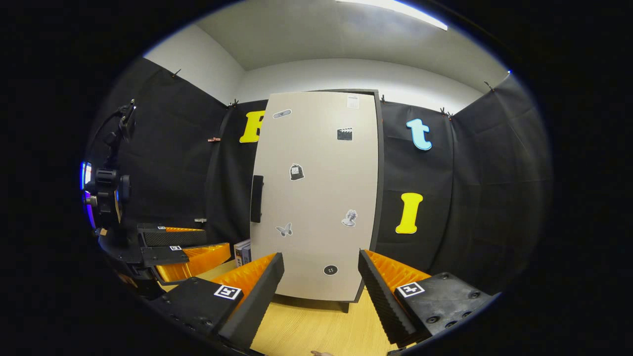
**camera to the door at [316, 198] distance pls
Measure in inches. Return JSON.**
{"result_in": 15.8}

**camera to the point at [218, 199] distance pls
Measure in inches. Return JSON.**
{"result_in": 40.3}

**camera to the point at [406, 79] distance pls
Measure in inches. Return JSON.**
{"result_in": 38.6}

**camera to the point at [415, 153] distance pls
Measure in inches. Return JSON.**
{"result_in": 33.7}

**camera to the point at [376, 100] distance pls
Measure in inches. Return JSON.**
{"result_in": 15.4}

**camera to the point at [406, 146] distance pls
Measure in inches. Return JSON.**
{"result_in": 34.5}

